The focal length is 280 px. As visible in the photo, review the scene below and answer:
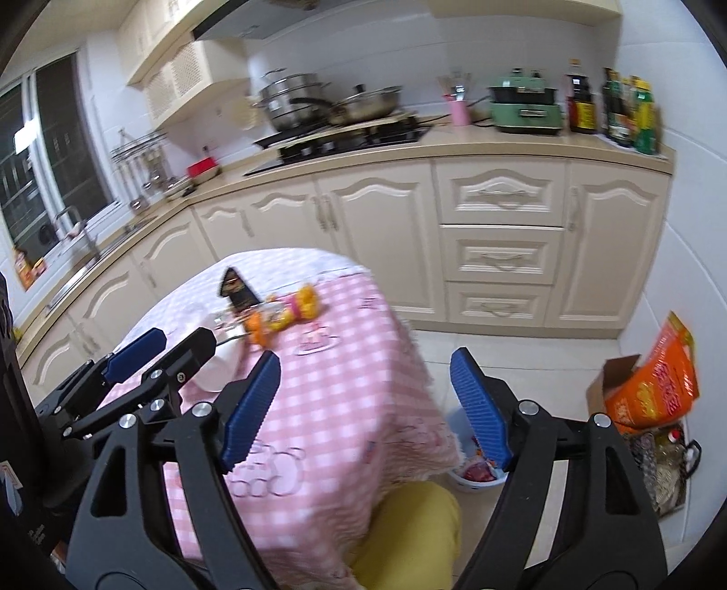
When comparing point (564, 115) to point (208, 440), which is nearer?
point (208, 440)

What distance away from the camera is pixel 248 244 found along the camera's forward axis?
1251 millimetres

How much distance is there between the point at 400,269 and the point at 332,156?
1.549ft

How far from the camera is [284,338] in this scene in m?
0.339

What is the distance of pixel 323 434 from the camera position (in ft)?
0.730

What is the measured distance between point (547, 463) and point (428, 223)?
86.9 cm

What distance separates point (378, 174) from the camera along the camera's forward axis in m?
0.828

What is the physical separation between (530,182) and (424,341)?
772mm

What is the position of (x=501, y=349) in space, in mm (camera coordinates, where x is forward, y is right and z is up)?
(1027, 556, -285)

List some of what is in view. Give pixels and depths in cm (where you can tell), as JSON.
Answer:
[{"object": "yellow-clad knee", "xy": [409, 531]}, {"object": "blue bin", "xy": [475, 474], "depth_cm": 63.7}, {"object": "orange bag", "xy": [654, 386]}]

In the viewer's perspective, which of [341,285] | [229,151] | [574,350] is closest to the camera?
[341,285]

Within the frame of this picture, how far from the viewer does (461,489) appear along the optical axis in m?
0.640

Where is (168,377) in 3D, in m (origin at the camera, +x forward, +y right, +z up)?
(0.099, -0.090, -0.045)

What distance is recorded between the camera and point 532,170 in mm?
639

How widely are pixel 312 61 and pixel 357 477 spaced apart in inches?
62.72

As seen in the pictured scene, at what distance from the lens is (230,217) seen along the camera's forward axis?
1179 millimetres

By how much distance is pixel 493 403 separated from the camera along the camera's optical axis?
0.076m

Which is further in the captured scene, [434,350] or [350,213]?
[434,350]
